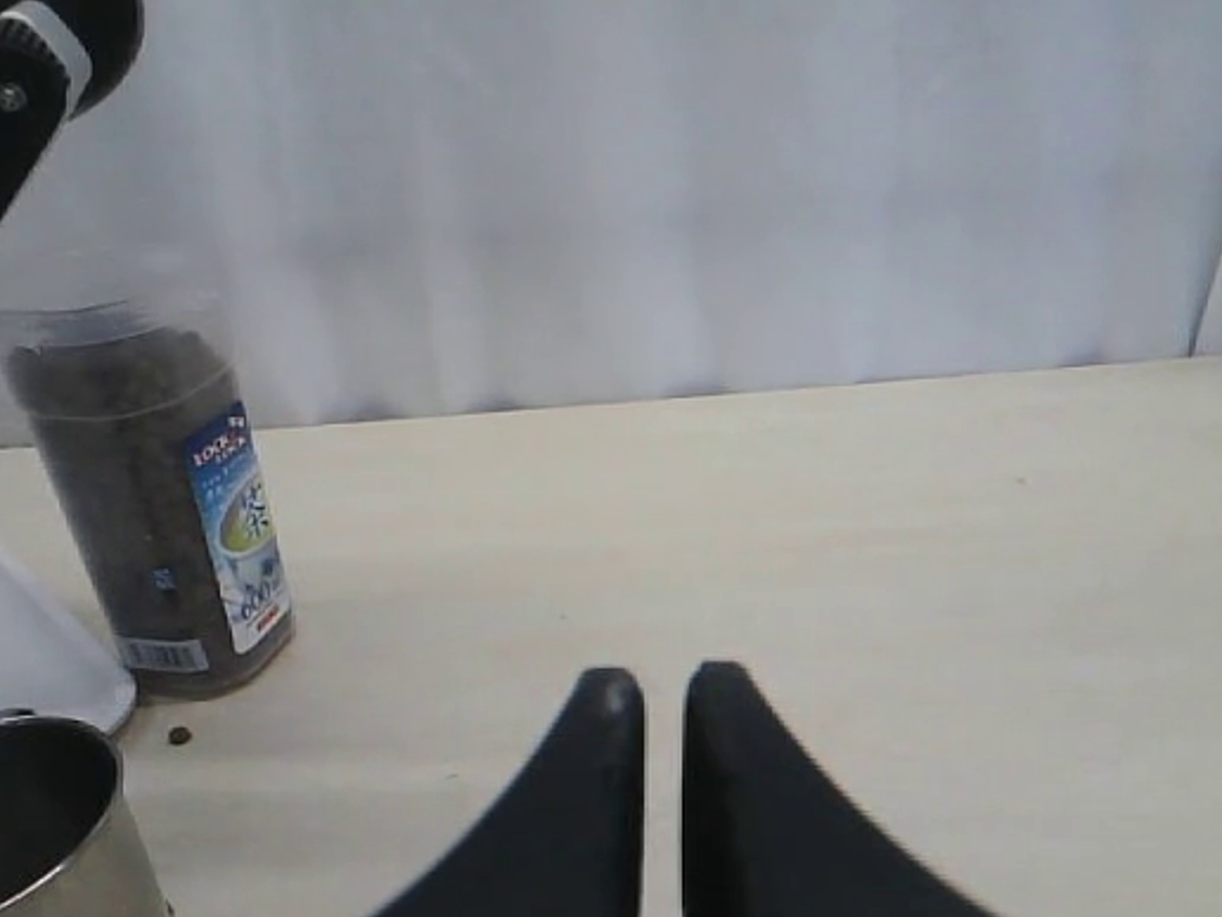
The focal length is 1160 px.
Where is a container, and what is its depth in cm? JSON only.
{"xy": [107, 340], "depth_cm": 40.4}
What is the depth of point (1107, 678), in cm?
44.7
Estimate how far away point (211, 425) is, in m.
0.438
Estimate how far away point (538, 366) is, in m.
0.709
